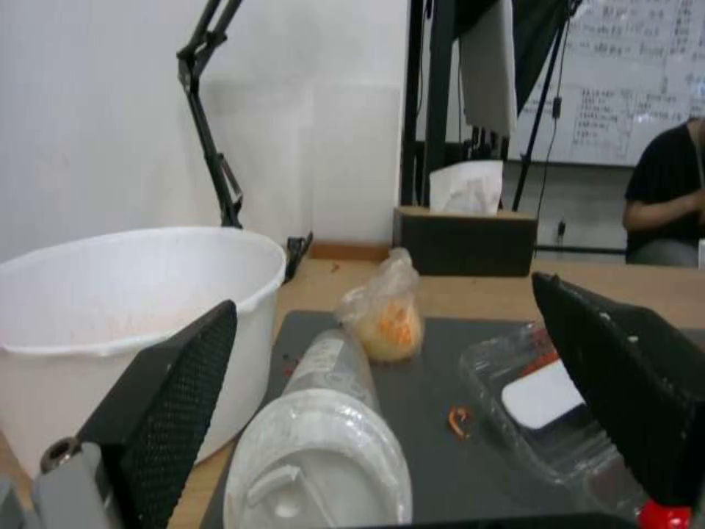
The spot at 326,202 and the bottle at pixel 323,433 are 532 mm apart.
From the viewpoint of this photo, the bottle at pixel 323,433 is 155 mm away.
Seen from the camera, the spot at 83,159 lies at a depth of 717 mm.
